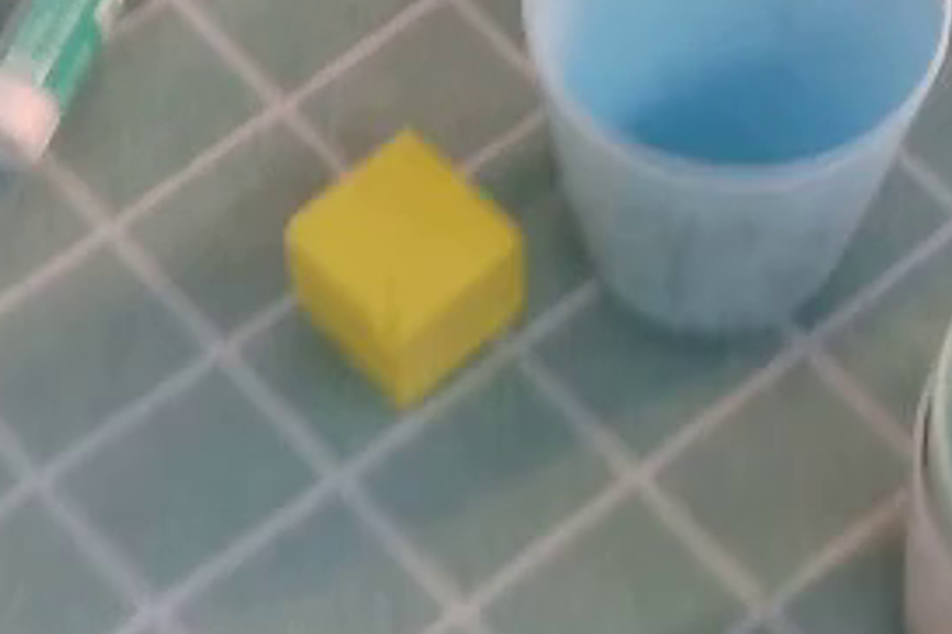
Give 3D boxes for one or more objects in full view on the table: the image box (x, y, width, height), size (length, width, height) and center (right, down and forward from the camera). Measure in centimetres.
yellow cube: [284, 133, 241, 273], [3.9, 3.7, 3.8], [-1.4, -0.4, 44.6] cm

